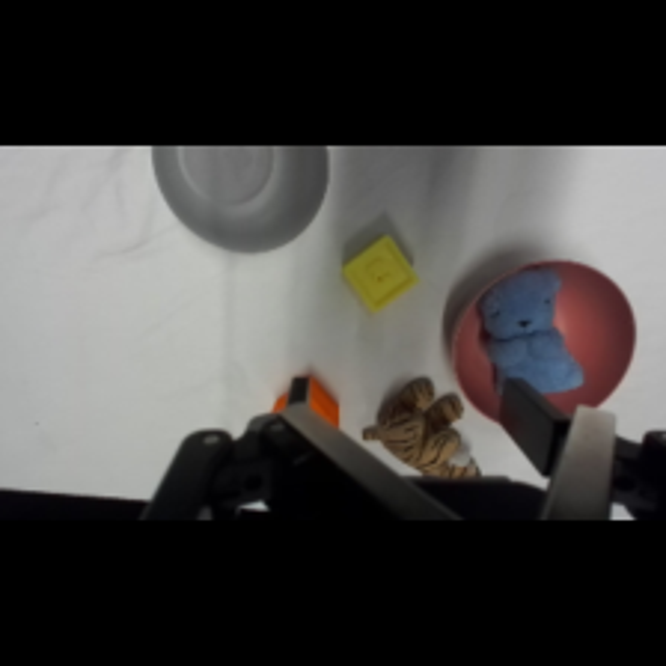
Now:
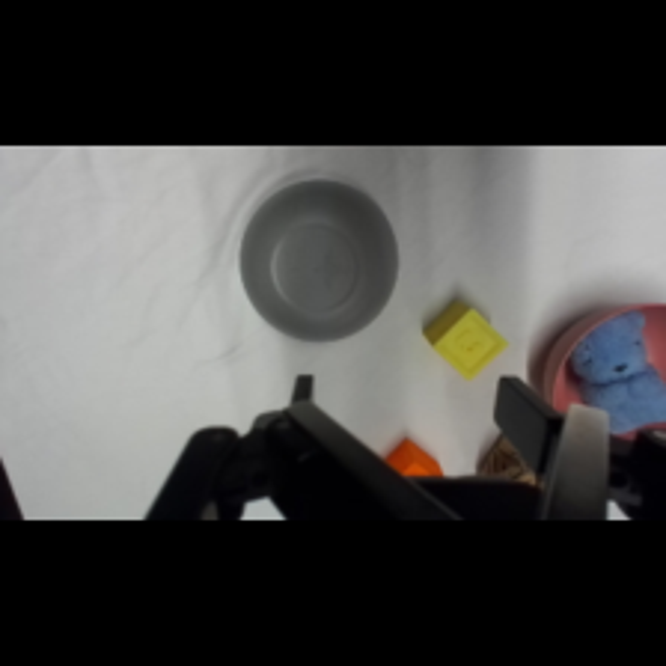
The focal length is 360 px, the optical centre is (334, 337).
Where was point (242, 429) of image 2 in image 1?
[139, 335]
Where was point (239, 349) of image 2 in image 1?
[146, 245]
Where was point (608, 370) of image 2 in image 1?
[512, 323]
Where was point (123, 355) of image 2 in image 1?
[18, 229]
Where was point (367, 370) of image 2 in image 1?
[279, 293]
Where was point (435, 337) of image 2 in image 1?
[348, 262]
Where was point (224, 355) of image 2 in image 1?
[129, 249]
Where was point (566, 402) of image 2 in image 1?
[475, 362]
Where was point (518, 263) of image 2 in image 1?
[449, 205]
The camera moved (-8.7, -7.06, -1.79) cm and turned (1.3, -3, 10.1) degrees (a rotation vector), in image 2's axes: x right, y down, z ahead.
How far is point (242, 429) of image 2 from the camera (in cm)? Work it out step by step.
Same point in image 1: (139, 335)
Lens distortion: small
With the camera's turn undone = (139, 335) rotated by (-1.3, 3, -10.1) degrees = (166, 375)
Parallax in x = 166 − 242 = -76 px
Pixels from centre = 166 − 334 = -168 px
Depth = (focal length × move right − pixels from centre × move ahead) / parallax = (360 × (-8.7) − (-168) × (-1.79)) / (-76) = (-3132 − 300.72) / (-76) = -3432.72 / (-76) = 45.2 cm
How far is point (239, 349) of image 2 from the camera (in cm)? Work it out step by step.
Same point in image 1: (146, 245)
Lens distortion: small
With the camera's turn undone = (146, 245) rotated by (-1.3, 3, -10.1) degrees = (158, 288)
Parallax in x = 158 − 239 = -81 px
Pixels from centre = 158 − 334 = -176 px
Depth = (focal length × move right − pixels from centre × move ahead) / parallax = (360 × (-8.7) − (-176) × (-1.79)) / (-81) = (-3132 − 315.04) / (-81) = -3447.04 / (-81) = 42.6 cm
